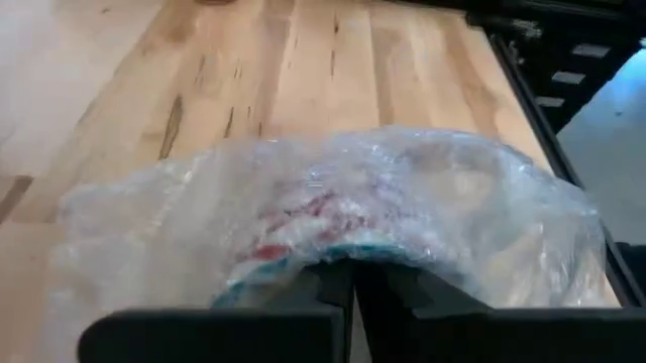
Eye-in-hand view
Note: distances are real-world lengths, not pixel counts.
Between point <68, 142> and point <243, 126>, the distance is 0.114 metres.
Measured in 3D, the distance from point <102, 301> to point <32, 319> is 0.029 metres.
The difference in camera distance, point <68, 142> minus point <32, 319>, is 0.063 metres.
Looking through the camera, point <243, 126> is about 0.241 metres away.
